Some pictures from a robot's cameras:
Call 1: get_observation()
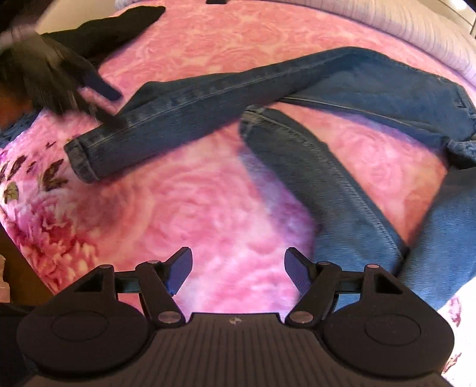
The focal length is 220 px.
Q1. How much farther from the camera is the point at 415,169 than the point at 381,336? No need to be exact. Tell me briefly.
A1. My estimate is 24 cm.

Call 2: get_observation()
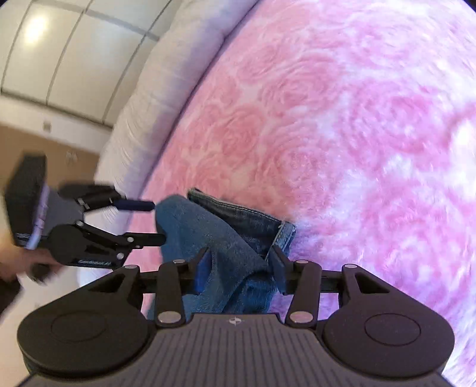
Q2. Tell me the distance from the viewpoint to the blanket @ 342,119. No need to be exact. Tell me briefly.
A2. I'd estimate 20 cm.

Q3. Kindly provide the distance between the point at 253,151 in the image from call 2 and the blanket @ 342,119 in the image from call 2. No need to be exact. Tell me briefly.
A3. Roughly 13 cm in a straight line.

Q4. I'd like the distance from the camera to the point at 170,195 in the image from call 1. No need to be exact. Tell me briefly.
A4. Roughly 24 cm from the viewpoint.

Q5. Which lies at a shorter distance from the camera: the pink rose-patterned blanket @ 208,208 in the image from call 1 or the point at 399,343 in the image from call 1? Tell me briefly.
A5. That would be the point at 399,343 in the image from call 1.

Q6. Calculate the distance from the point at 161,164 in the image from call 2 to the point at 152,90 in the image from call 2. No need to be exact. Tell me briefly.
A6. Around 20 cm, point to point.

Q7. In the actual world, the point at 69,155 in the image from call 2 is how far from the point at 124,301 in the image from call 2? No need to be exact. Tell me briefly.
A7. ~219 cm

